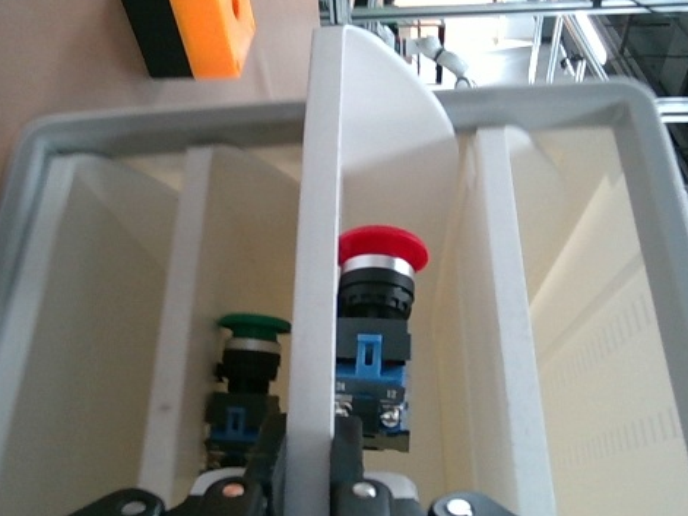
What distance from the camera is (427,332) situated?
0.42 metres

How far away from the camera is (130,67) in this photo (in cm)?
37.8

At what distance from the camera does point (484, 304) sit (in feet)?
0.77

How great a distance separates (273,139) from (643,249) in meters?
0.17

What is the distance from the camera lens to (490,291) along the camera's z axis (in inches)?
8.97

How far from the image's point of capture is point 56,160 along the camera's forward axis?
0.27 metres

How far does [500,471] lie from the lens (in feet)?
0.68

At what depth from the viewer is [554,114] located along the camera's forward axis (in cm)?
25.1

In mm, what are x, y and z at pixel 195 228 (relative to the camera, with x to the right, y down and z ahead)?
(-64, -13, 244)

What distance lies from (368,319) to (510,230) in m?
0.07

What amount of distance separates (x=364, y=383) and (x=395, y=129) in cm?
11.4

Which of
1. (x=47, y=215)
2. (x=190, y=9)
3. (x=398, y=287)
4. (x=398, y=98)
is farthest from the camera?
(x=190, y=9)

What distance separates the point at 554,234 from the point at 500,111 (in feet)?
0.31

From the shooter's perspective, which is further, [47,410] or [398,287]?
[47,410]

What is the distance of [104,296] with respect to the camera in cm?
29.6

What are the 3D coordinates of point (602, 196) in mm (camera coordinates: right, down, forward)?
(125, -30, 271)

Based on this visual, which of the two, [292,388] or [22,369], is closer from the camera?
[292,388]

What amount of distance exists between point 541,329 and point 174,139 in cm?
25.6

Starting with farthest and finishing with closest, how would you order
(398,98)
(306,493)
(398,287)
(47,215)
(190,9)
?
1. (190,9)
2. (47,215)
3. (398,98)
4. (398,287)
5. (306,493)

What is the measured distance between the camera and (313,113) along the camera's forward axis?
7.46 inches

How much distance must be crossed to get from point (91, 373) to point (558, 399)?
0.26 metres

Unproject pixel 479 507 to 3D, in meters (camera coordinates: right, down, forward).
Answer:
(0.027, 0.050, 0.112)

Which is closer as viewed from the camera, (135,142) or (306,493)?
(306,493)
